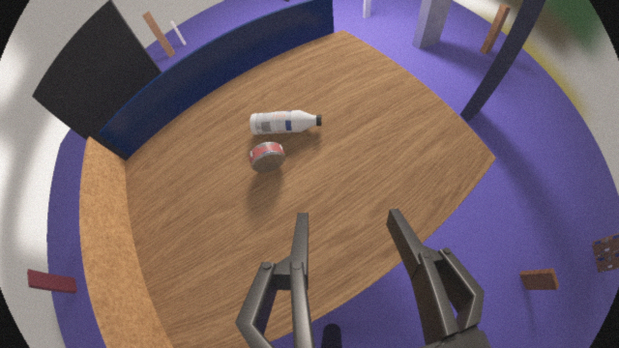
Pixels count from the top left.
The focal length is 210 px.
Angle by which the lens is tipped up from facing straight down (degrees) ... 24
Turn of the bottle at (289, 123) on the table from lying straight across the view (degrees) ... 2
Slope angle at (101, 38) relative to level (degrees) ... 90
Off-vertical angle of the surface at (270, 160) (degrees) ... 0
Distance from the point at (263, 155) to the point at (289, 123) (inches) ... 4.7
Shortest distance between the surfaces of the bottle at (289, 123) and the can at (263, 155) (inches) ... 2.1
